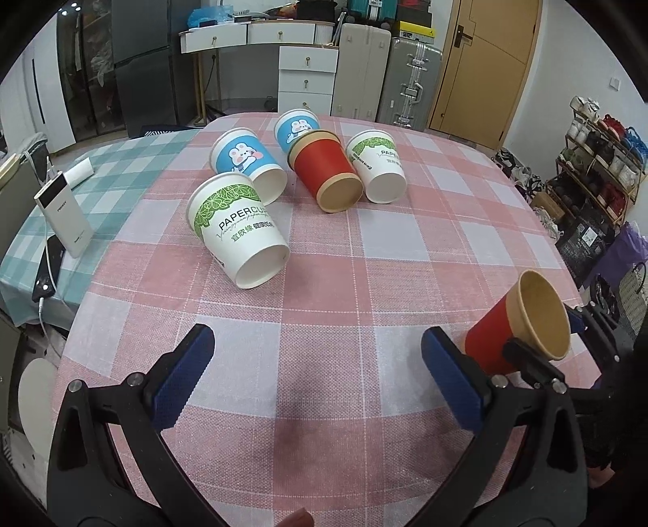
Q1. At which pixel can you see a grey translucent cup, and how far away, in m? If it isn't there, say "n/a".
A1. n/a

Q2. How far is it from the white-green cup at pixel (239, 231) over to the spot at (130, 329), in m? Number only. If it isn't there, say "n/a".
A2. 0.157

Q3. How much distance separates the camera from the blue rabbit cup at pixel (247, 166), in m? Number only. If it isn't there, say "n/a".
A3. 0.280

